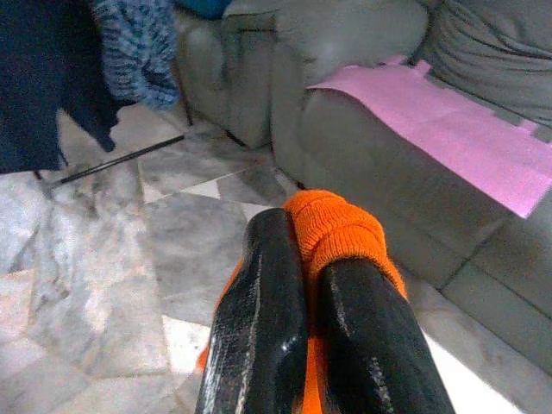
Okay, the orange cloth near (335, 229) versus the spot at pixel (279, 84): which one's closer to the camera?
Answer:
The orange cloth near (335, 229)
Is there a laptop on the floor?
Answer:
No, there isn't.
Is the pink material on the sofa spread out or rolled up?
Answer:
It is spread out flat over the sofa.
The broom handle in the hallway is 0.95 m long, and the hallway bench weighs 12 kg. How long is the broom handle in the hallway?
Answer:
0.95 m
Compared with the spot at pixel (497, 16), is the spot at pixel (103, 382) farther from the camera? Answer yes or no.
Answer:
No
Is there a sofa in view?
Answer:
Yes, there is.
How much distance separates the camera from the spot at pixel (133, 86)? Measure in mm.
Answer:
~662 millimetres
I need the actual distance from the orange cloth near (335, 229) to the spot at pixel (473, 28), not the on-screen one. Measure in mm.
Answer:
~1254 millimetres
